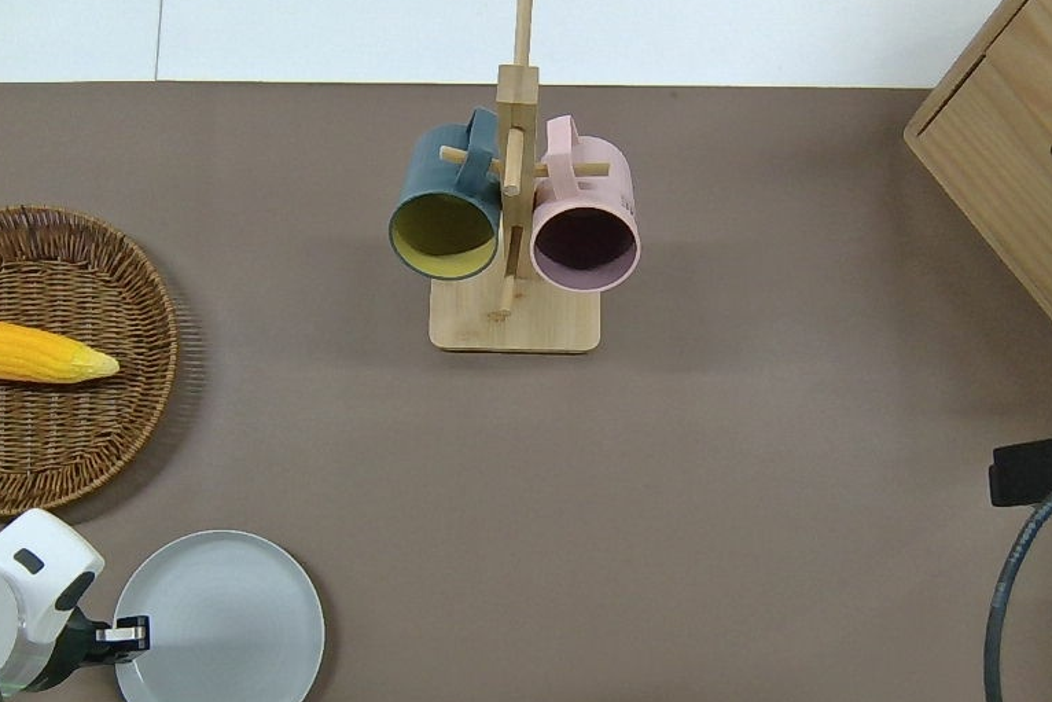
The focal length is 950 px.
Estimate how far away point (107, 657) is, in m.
0.778
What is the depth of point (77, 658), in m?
0.699
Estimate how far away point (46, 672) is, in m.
0.671
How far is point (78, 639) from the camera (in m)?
0.697
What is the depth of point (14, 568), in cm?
63.6
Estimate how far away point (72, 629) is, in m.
0.686
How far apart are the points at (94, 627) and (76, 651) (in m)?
0.028
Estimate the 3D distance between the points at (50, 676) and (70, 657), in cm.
1.8
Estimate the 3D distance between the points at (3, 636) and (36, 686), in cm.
9.4
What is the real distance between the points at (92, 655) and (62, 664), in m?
0.063
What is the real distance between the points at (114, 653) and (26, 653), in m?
0.168
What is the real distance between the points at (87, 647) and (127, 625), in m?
0.047
